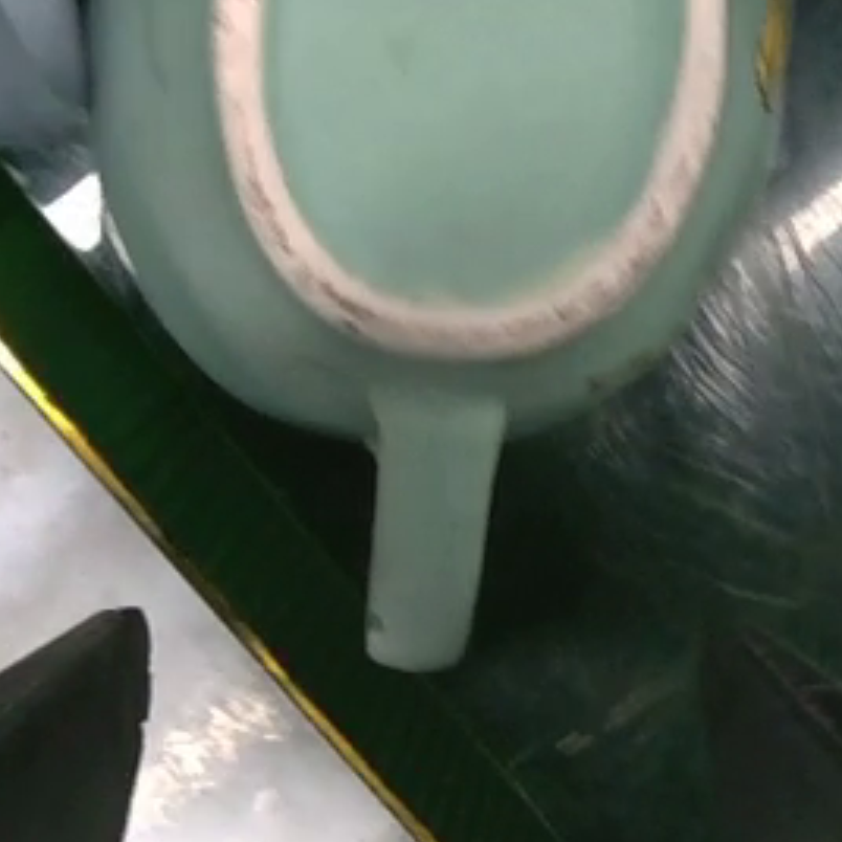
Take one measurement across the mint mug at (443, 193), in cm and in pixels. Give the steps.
Real size ≈ 6.5 cm
Opposite edges: (105, 193), (758, 193)
Size in pixels = 758 - 105 = 653 px
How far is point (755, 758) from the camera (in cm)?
11.7
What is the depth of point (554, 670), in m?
0.185
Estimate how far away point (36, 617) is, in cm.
17.7
